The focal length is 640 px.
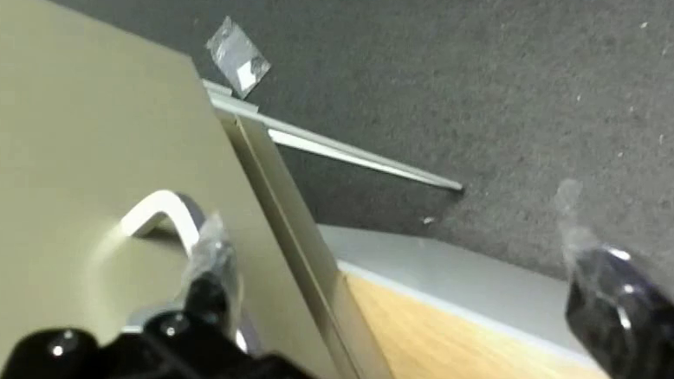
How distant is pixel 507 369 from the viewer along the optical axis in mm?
386

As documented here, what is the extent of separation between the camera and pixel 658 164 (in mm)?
1243

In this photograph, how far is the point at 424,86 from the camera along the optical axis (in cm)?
151.4

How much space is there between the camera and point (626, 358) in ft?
0.461

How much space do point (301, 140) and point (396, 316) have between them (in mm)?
815

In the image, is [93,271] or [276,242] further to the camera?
[276,242]

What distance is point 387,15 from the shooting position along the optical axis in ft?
5.229

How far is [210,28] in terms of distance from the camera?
1.915 meters

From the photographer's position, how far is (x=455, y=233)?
4.654 ft

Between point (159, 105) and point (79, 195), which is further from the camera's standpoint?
point (159, 105)

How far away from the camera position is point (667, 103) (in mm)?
1250

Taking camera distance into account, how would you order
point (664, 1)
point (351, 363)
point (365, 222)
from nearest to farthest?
point (351, 363) < point (664, 1) < point (365, 222)

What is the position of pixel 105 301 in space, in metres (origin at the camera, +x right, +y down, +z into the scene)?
(-0.104, 0.050, 0.274)

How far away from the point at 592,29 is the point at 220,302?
136.4 centimetres

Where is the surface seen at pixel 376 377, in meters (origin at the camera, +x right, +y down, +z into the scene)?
(0.024, 0.118, 0.400)

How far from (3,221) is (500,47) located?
131.1 cm

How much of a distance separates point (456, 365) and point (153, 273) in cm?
19.9
